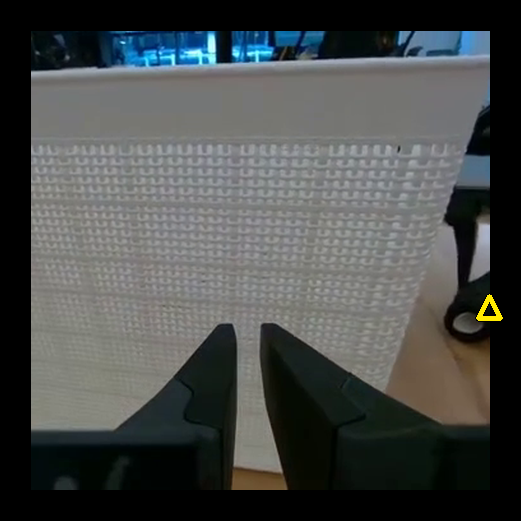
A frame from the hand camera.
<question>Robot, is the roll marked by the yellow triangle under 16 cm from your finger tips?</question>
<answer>No.</answer>
